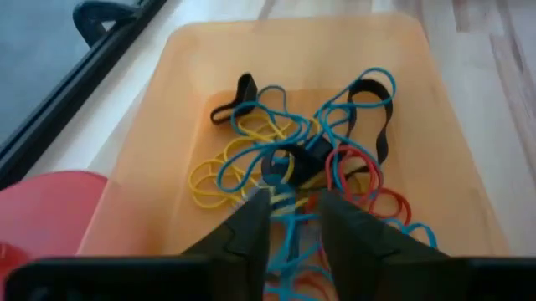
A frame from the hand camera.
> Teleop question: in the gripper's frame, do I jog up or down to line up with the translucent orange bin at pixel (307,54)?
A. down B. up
B
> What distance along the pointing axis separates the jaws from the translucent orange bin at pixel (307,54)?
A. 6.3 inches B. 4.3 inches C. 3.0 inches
A
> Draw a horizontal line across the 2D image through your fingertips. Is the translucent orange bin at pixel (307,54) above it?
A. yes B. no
A
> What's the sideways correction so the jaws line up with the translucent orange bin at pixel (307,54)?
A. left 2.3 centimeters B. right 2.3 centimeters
B
